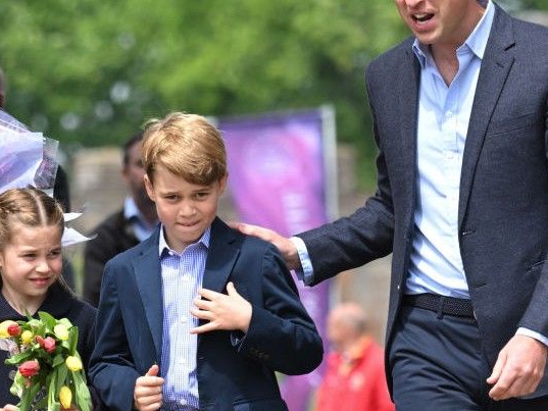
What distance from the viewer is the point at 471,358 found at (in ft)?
35.5

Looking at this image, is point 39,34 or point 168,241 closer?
point 168,241

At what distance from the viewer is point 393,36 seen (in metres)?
65.8

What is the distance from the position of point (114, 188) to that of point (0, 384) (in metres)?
33.4

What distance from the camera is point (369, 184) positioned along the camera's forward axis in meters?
69.3

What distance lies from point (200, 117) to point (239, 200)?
89.9ft

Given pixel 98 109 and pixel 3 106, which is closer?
pixel 3 106

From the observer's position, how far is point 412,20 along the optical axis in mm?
11018

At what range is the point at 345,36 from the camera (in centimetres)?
6677

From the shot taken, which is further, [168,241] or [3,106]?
[3,106]

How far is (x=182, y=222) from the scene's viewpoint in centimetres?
1133

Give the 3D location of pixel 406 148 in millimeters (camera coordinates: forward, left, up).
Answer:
(11195, -415, 179)

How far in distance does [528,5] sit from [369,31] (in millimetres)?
7300

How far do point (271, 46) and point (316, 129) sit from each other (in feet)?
103

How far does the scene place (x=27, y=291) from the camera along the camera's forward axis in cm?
1173

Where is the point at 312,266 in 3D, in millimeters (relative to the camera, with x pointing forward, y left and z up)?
(11865, -129, -203)

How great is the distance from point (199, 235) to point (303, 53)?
56863 millimetres

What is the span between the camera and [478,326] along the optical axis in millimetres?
10775

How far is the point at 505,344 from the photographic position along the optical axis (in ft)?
35.0

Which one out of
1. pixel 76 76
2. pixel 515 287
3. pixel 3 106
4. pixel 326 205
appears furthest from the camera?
pixel 76 76

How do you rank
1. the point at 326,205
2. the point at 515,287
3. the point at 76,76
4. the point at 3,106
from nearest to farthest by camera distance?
the point at 515,287, the point at 3,106, the point at 326,205, the point at 76,76

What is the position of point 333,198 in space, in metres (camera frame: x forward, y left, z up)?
(37.50, -0.62, 0.07)

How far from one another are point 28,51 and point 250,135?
33.1 meters
